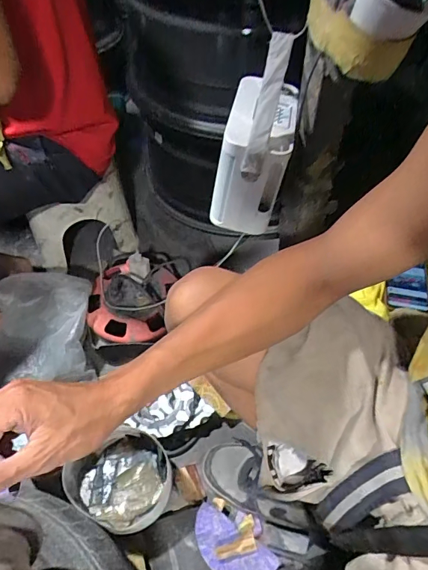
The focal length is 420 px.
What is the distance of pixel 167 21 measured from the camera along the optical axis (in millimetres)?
741

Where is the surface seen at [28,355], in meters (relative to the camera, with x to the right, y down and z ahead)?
(-0.354, 0.135, 0.803)

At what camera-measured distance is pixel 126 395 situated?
0.37 meters

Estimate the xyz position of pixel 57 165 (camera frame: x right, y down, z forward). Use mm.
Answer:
(-269, -205, 726)

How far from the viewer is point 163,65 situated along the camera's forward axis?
81.7 cm

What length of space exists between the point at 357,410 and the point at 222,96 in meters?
0.62

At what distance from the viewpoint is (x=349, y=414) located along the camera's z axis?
0.47 metres

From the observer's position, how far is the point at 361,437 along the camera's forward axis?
44.3cm

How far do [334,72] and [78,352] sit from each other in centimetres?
62.9

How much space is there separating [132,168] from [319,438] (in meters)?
0.89

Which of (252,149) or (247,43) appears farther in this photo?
(247,43)

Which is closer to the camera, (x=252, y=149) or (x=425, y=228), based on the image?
(x=425, y=228)

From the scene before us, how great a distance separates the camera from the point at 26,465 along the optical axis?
0.33 metres

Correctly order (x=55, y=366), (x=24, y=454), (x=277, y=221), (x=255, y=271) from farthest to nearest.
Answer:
(x=55, y=366)
(x=277, y=221)
(x=255, y=271)
(x=24, y=454)

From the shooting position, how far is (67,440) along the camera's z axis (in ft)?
1.12

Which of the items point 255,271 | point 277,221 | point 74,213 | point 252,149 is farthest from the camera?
point 74,213

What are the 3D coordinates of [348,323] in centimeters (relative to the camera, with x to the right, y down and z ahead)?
(15.6, 4.5, 48.9)

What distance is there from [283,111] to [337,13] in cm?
17.4

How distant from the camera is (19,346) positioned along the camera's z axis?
31.71 inches

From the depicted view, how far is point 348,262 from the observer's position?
1.263ft

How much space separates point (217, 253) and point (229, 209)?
1.202ft

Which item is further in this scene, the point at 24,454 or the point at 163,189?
the point at 163,189

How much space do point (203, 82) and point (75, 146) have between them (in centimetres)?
26.8
